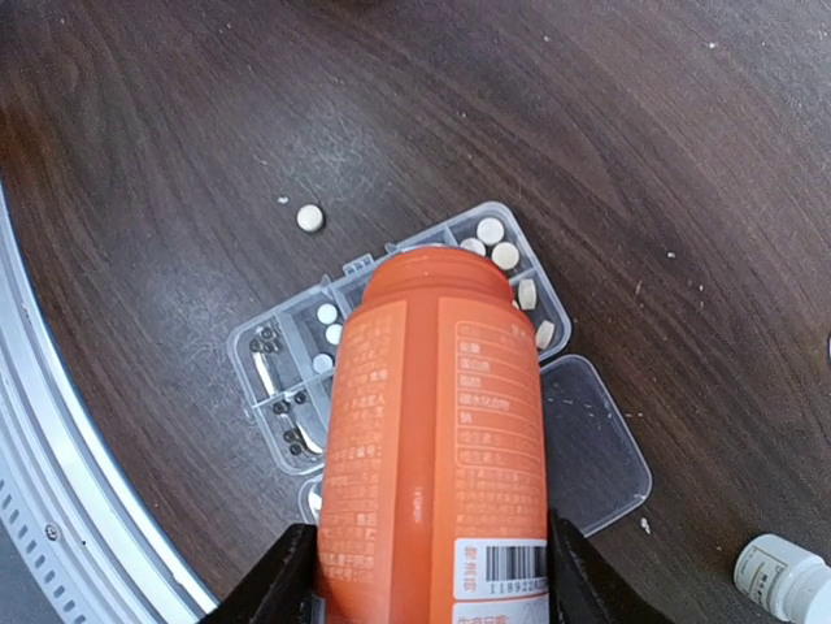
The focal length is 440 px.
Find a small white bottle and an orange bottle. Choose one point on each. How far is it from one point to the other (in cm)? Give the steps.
Small white bottle: at (762, 577), depth ≈ 13.3 cm
Orange bottle: at (434, 523), depth ≈ 6.9 cm
Offset across the image ≈ 17.8 cm
Depth offset = 13.3 - 6.9 = 6.4 cm
Straight-line distance = √(offset across the image² + depth offset²) = √(17.8² + 6.4²) = 18.9 cm
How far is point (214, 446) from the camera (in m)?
0.178
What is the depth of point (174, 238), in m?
0.193
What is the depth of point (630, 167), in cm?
18.8
